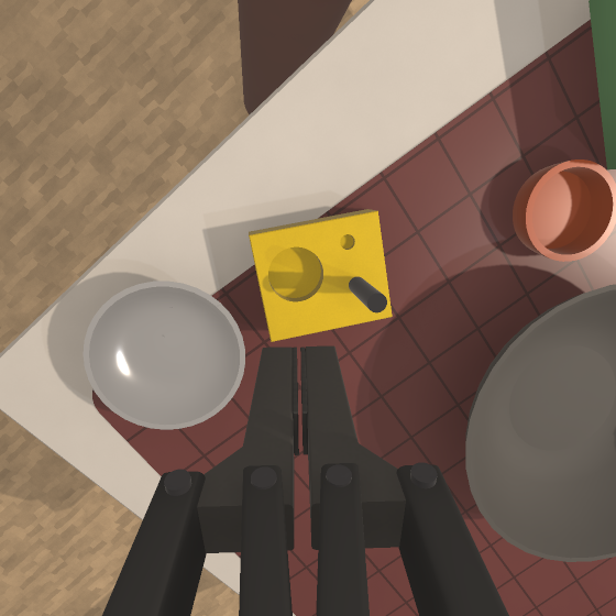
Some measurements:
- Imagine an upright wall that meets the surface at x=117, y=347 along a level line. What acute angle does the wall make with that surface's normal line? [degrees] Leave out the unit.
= 40
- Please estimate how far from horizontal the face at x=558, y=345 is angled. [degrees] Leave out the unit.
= 6
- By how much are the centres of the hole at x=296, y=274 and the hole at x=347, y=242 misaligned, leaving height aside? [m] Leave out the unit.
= 0.033
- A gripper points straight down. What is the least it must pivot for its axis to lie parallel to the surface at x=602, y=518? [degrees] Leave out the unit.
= 34
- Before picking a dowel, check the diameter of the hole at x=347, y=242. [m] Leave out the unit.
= 0.008
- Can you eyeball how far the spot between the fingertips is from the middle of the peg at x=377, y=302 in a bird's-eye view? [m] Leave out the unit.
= 0.046
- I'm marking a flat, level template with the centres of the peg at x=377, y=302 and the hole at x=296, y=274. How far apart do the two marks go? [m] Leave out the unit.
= 0.034
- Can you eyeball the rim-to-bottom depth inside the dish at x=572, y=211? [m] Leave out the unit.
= 0.015
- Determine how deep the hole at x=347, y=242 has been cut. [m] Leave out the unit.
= 0.004
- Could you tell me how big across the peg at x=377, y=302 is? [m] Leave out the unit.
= 0.009
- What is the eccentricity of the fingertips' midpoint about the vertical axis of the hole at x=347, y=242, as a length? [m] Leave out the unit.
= 0.044
